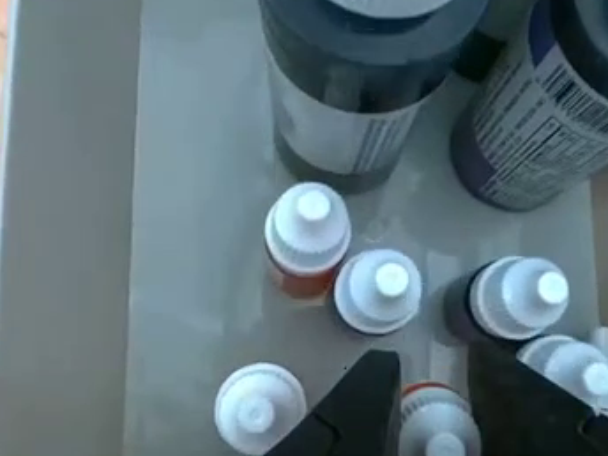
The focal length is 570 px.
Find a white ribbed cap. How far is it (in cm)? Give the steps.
Location: (258, 405)
Endpoints: (224, 439), (290, 373)
Span in the image = sqrt((290 - 224)**2 + (439 - 373)**2) = 93 px
Real span ~ 1.7 cm
Distance from the camera = focal length * real span / span in the image = 570 * 1.7 / 93 = 10.4 cm
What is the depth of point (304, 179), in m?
0.145
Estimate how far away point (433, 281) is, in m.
0.152
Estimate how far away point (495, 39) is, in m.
0.139
